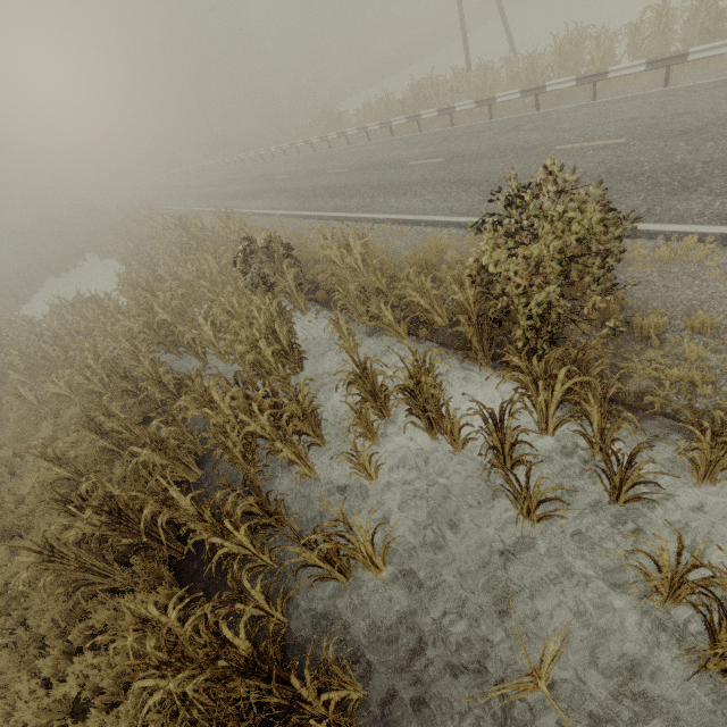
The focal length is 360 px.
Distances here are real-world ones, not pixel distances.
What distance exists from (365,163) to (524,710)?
740 inches

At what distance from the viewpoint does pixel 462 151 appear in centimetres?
1318

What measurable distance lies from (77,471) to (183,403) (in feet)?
10.7

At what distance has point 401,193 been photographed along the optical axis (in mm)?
12742

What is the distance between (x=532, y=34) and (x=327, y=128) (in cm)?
1805

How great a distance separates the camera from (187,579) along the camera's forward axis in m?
5.79

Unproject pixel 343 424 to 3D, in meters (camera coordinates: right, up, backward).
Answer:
(-0.38, -1.17, -7.00)

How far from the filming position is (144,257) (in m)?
19.4

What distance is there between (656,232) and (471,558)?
670 cm

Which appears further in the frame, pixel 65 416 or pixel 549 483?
pixel 65 416

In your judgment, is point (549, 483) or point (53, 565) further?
point (53, 565)

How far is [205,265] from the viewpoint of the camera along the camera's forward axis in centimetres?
1355

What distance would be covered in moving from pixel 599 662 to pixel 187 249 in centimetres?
1755

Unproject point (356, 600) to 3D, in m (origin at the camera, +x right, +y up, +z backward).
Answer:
(-0.10, -3.08, -4.73)

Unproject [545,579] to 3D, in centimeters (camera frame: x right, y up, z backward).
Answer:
(210, -249, -419)

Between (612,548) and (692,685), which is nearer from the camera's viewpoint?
(692,685)

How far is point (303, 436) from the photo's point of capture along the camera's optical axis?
7148 millimetres

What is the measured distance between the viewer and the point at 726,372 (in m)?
4.67

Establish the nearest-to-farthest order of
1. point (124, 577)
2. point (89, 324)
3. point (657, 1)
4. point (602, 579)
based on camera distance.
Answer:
1. point (602, 579)
2. point (124, 577)
3. point (89, 324)
4. point (657, 1)

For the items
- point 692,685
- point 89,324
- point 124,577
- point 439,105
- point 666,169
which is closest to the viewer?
point 692,685

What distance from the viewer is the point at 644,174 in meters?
7.93
